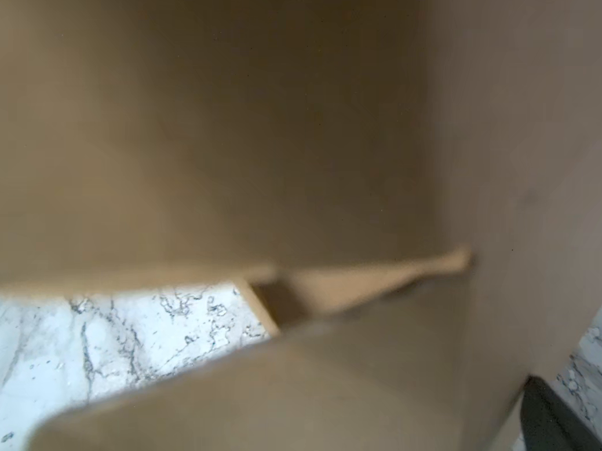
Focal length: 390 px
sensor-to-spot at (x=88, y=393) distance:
9.3 inches
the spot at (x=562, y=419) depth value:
2.9 inches
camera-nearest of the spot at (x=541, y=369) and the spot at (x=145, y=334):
the spot at (x=541, y=369)
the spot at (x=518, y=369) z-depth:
3.4 inches
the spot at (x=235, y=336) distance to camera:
9.4 inches
